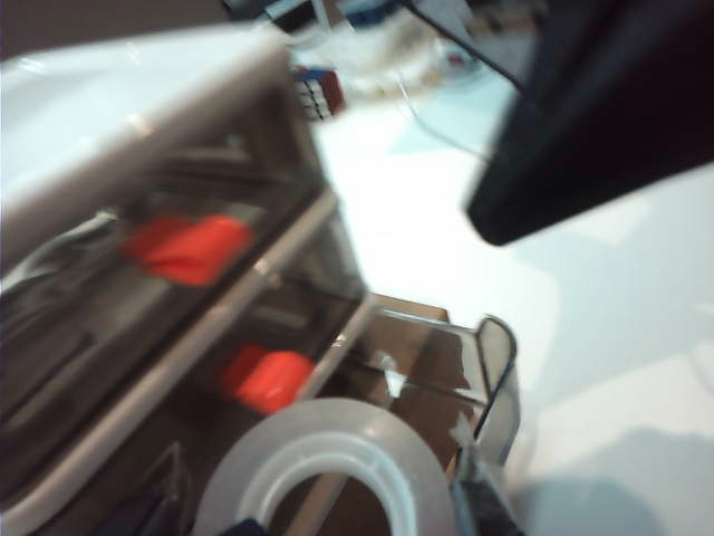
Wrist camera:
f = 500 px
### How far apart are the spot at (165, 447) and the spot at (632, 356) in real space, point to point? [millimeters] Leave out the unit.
271

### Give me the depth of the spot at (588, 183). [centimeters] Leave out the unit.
10.3

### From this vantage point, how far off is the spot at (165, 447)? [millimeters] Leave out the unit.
143

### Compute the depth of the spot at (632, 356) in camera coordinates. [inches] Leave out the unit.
12.1

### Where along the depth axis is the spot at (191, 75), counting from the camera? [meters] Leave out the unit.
0.134

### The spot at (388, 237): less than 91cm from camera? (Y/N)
Y

